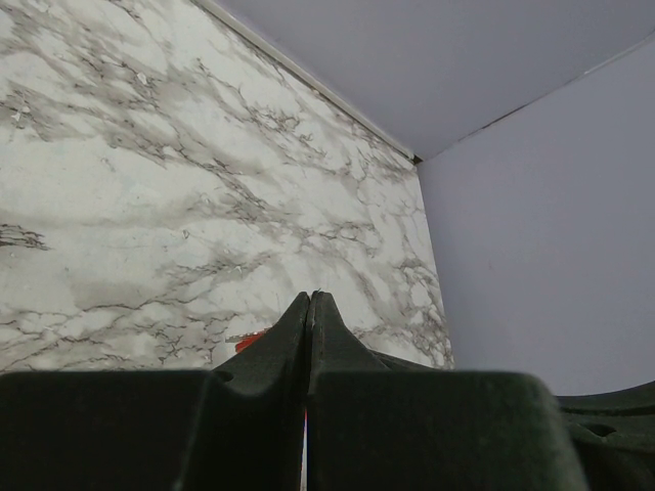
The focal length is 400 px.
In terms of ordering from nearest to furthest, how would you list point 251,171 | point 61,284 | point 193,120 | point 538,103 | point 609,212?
point 61,284 < point 193,120 < point 251,171 < point 609,212 < point 538,103

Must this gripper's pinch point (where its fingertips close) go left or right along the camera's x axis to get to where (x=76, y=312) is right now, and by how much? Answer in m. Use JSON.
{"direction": "left", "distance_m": 0.160}

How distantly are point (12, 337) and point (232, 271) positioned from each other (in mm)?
168

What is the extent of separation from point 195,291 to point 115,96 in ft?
0.584

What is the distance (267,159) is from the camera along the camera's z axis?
0.455m

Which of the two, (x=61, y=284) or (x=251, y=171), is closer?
(x=61, y=284)

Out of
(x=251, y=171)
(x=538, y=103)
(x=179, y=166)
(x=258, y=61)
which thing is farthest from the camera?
(x=538, y=103)

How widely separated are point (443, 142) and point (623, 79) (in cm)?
29.3

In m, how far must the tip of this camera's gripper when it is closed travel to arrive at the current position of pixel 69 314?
0.196

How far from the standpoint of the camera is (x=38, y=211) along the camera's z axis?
0.264 metres

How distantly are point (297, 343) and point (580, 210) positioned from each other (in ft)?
2.106

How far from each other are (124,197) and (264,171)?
16.7 cm

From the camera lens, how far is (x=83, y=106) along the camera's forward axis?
31.1 centimetres

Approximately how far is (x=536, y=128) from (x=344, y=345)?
0.719 m

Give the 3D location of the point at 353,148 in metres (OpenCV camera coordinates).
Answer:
(0.034, -0.156, 0.615)

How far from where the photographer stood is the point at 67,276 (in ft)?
0.864

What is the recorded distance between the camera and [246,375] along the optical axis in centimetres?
7.4

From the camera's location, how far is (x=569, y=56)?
2.015 ft

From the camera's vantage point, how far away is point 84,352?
0.842 ft

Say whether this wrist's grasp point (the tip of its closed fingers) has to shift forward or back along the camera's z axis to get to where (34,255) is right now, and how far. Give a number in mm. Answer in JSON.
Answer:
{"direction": "forward", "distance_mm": 104}

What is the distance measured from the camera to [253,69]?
493 millimetres

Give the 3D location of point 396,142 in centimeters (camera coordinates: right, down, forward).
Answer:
(12.2, -20.3, 75.1)

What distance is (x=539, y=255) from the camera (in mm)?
625

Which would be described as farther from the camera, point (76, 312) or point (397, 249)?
point (397, 249)

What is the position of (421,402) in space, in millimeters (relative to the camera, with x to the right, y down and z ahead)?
(7, 12, 32)

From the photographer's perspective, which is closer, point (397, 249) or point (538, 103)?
point (397, 249)

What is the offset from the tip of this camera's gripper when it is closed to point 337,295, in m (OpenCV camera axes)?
(0.014, 0.033, 0.320)
